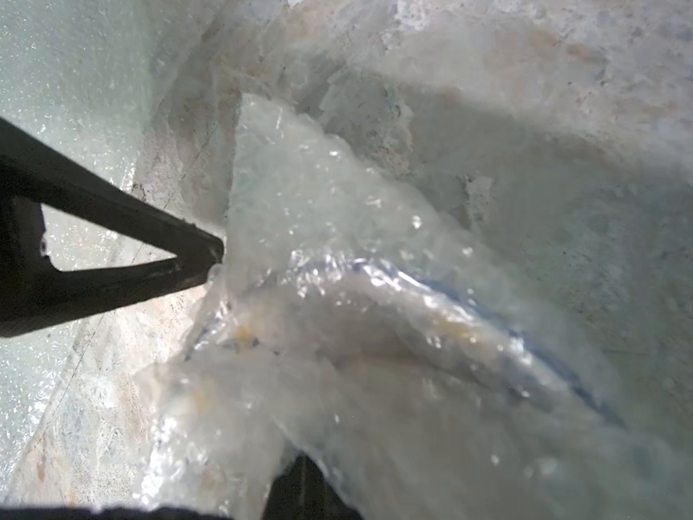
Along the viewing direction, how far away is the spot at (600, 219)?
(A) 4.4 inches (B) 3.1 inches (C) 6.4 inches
A
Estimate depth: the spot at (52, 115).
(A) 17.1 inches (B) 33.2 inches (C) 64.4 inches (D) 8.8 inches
D
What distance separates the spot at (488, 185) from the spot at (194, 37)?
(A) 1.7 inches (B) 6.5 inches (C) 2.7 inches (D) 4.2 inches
B
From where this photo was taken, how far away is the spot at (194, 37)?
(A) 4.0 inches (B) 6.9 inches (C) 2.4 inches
B
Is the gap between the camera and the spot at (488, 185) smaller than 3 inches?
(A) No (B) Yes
A
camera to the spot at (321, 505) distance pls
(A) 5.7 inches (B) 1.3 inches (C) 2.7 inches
C
